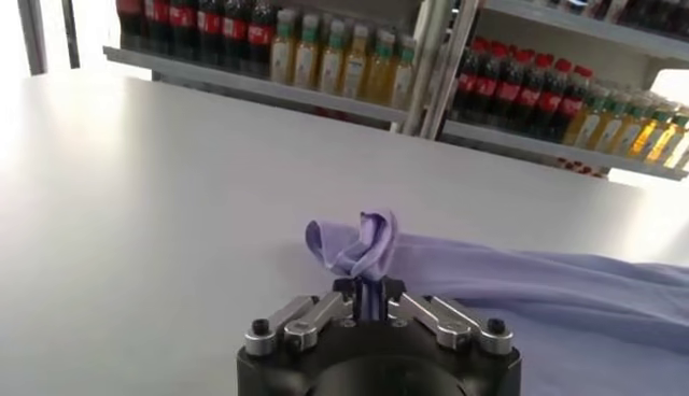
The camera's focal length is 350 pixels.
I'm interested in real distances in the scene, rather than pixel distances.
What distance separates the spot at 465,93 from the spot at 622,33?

Around 388 mm

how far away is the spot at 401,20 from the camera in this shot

Around 1006 mm

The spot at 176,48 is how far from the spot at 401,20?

Around 636 mm

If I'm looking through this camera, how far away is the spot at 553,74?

Around 973 mm

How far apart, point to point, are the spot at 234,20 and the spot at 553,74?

Around 879 mm

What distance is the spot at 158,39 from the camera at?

Around 956 mm

